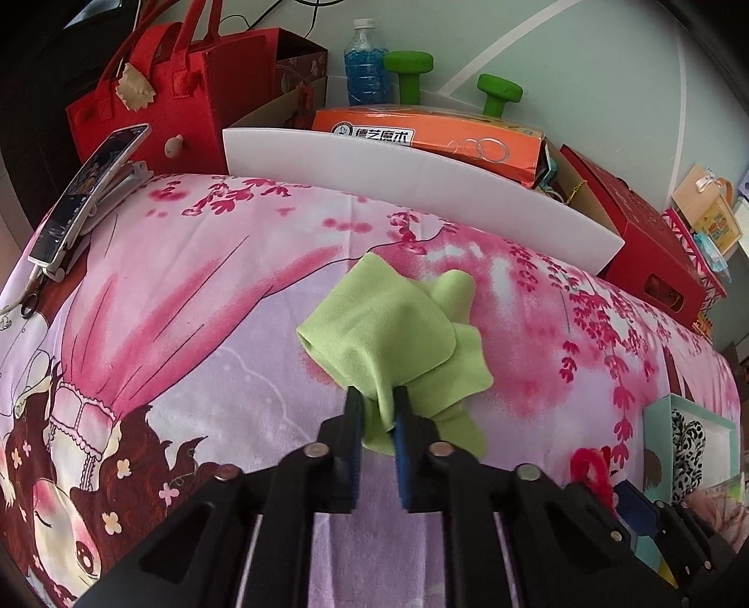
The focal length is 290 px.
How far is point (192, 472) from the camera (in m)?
0.092
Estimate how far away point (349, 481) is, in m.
0.069
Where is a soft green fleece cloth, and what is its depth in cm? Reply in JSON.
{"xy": [386, 330], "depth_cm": 11.9}
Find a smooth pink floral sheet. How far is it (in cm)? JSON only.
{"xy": [165, 364], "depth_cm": 11.5}
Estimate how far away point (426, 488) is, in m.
0.067
